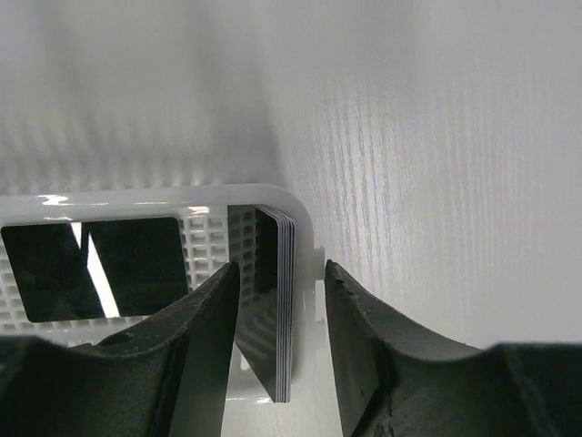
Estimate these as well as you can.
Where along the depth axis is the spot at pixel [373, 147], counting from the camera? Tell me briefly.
Approximately 0.174 m.

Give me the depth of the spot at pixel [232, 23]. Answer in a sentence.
It's about 0.153 m away.

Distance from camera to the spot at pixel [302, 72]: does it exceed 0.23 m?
no

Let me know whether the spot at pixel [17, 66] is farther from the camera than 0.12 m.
yes

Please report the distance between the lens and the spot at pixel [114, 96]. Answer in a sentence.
The spot at pixel [114, 96] sits about 0.159 m away.

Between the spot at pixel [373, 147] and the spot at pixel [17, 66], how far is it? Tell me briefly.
Just about 0.163 m.

